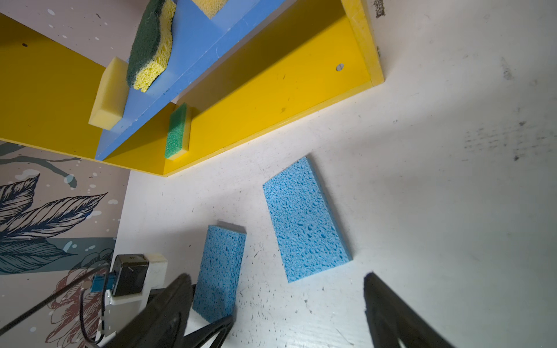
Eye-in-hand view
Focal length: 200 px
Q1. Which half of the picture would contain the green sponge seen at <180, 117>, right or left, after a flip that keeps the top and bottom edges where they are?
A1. Right.

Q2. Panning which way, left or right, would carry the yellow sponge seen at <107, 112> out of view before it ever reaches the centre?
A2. Right.

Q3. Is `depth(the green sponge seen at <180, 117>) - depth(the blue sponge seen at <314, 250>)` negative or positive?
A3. Positive.

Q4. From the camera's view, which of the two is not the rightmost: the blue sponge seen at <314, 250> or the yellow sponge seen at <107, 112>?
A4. The yellow sponge.

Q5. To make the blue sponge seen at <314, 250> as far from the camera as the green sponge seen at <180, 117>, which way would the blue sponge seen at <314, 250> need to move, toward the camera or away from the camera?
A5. Away from the camera.

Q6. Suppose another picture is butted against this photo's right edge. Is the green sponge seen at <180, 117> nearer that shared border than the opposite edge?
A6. No.

